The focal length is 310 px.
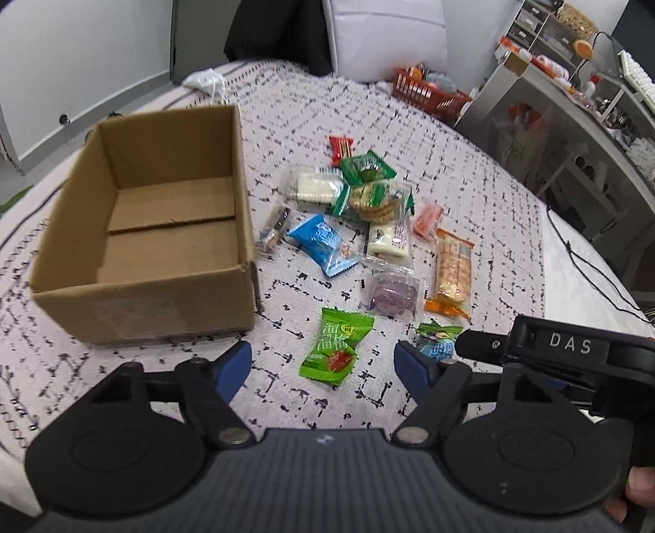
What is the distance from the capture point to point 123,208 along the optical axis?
10.62 inches

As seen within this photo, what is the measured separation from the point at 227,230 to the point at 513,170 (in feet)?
2.701

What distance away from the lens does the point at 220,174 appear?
31.3 cm

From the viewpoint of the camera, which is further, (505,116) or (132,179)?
(505,116)

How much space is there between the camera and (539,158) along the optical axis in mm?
671

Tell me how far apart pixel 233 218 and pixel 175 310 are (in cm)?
13.8

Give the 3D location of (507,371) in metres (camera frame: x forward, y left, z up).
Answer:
(0.083, -0.060, -0.032)

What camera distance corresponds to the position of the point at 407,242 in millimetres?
291

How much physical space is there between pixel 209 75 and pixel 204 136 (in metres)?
0.237

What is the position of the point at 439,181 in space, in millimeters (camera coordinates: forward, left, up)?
(412, -171, 135)

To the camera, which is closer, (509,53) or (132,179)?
(132,179)

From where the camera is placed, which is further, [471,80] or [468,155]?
[471,80]

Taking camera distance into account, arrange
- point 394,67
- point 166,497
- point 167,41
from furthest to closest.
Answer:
point 167,41
point 394,67
point 166,497

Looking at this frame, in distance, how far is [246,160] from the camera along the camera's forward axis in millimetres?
348

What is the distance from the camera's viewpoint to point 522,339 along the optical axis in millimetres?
110

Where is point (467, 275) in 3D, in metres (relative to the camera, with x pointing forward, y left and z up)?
(0.286, -0.147, -0.002)

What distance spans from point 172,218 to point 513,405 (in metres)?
0.306

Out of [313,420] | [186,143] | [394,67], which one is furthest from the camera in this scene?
[394,67]

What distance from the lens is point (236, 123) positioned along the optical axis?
238 millimetres

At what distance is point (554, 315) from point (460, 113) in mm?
518

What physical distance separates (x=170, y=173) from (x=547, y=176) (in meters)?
0.941

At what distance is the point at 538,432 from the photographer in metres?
0.050

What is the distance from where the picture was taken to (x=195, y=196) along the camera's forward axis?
0.295m
